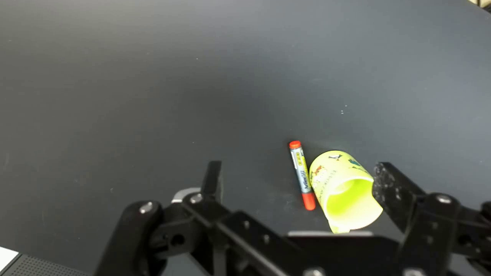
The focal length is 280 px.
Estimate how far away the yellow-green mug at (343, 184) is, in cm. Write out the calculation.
Real span ≈ 12.4 cm
Opposite edges: (328, 151), (362, 227)
Span in pixels = √((362 − 328)² + (227 − 151)²) = 83 px
Distance from the camera = focal length × real span / span in pixels = 280 × 12.4 / 83 = 41.8 cm
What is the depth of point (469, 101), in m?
0.448
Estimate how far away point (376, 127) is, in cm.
45.7
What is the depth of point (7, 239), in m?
0.505
